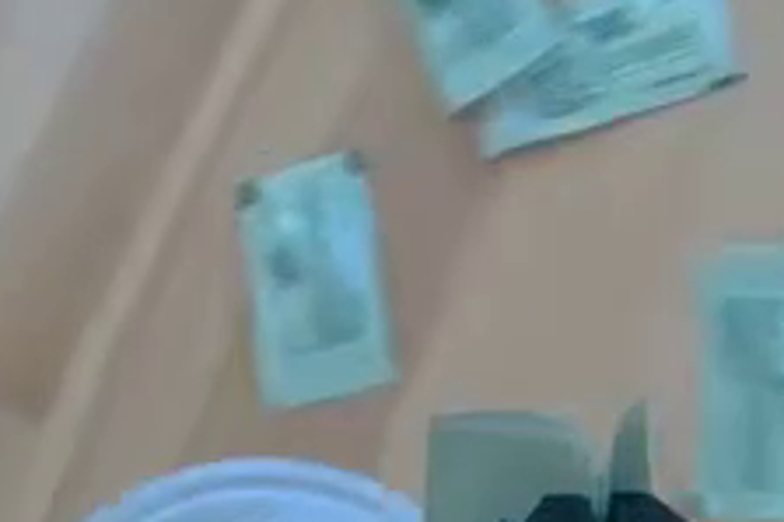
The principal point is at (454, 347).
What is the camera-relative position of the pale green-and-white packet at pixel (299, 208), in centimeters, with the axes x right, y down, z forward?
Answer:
-4.0, -3.6, 29.1
